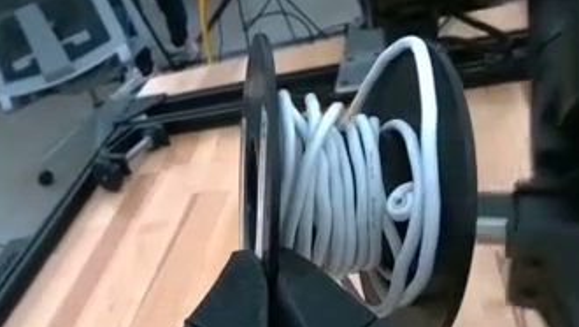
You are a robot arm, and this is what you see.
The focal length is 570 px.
### Looking at this photo, is point (543, 127) or the spool located at (353, 190) farther from where the picture was taken?
a) the spool located at (353, 190)
b) point (543, 127)
b) point (543, 127)

### Is point (165, 174) further back in the scene than point (267, 278)?
a) No
b) Yes
b) Yes

### So which is further, point (516, 53) or point (199, 113)?
a) point (516, 53)
b) point (199, 113)
b) point (199, 113)

### which one closer to camera, point (28, 150) or point (0, 206)?
a) point (0, 206)
b) point (28, 150)
a) point (0, 206)

### Taking depth into account, what's the distance between point (165, 174) and the spool located at (353, 190)?
a) 0.81 m
b) 0.36 m
c) 0.54 m
c) 0.54 m

### Give the 3D distance separating point (0, 206) and point (267, 278).
a) 1.62 m
b) 4.04 m
c) 2.56 m
d) 1.03 m
c) 2.56 m

### How far apart, point to point, are point (516, 53) and point (199, 113)?
a) 0.36 m
b) 0.20 m
c) 0.11 m
a) 0.36 m

